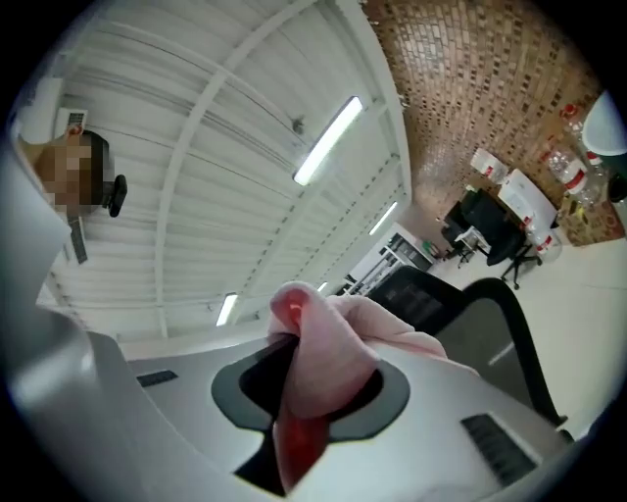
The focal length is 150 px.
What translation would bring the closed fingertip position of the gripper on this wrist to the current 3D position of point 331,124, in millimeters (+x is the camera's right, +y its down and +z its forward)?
(170, -1397, 1136)

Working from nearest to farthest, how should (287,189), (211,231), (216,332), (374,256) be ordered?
(211,231)
(287,189)
(216,332)
(374,256)

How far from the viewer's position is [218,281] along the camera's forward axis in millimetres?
2471

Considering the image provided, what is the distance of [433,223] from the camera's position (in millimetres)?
4086

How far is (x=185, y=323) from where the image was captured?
8.375 feet

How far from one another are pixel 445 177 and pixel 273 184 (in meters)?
3.023

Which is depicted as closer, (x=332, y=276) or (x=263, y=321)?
(x=263, y=321)

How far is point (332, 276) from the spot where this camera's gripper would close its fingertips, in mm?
5398

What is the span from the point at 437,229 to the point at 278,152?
5169mm

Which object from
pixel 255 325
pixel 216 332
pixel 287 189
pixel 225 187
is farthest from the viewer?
pixel 255 325

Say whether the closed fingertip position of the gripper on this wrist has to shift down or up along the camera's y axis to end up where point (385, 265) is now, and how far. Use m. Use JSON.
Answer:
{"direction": "down", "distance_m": 0.323}

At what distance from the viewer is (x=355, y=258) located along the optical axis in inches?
195.67

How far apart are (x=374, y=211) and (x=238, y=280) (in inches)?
161.65

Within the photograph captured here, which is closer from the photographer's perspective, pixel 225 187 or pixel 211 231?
pixel 225 187

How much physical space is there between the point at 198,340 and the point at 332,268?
4640 millimetres

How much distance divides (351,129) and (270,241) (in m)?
2.293

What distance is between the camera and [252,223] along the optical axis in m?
2.084

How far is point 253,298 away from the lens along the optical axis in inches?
144.27

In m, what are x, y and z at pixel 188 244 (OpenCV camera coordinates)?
(-1.713, -0.117, 1.625)

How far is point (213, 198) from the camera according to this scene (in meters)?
1.473

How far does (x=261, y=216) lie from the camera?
2103 millimetres

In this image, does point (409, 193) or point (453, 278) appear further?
point (409, 193)

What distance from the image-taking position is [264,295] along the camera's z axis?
3911 millimetres

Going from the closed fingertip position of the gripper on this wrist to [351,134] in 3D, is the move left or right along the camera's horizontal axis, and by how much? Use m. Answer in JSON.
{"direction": "right", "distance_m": 0.553}

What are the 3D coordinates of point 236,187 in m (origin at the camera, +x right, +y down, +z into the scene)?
(-0.955, -0.790, 1.568)

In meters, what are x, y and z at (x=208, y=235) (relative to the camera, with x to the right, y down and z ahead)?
(-1.468, -0.239, 1.746)

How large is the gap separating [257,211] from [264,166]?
0.648m
